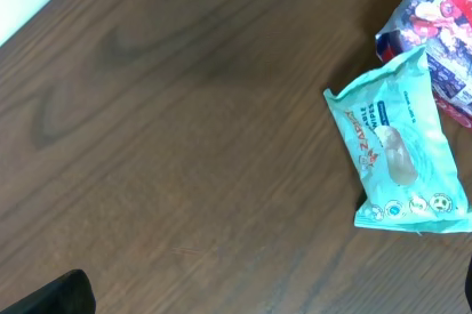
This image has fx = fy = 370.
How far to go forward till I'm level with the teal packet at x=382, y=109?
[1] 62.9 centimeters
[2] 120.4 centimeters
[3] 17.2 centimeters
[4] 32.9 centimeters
3
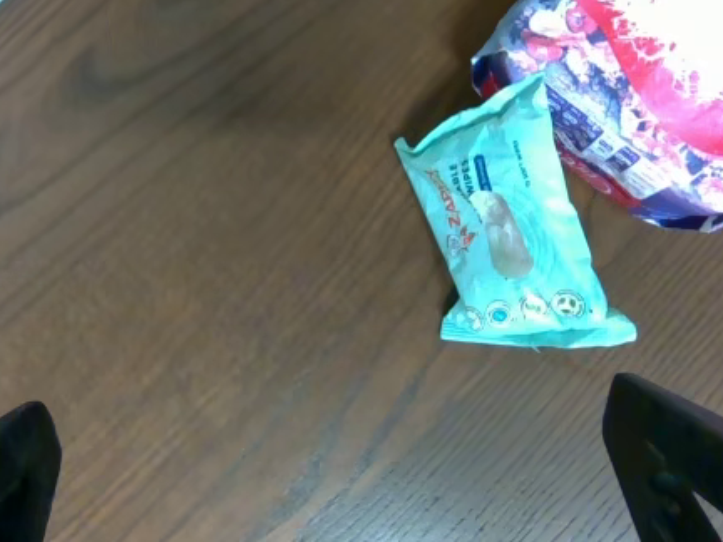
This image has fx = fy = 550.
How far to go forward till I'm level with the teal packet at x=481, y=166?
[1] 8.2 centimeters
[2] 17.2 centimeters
2
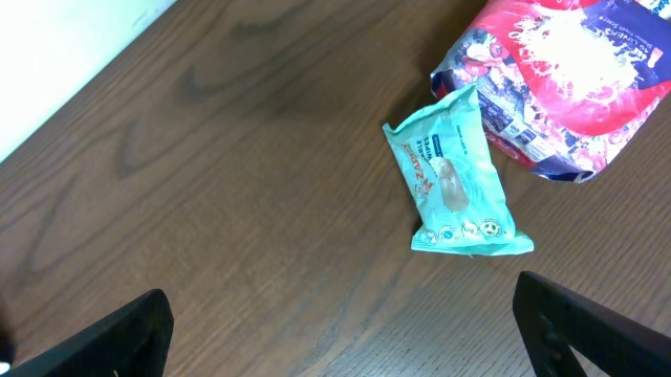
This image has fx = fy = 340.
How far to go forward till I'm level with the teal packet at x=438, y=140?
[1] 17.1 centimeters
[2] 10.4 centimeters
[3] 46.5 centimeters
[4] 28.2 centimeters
1
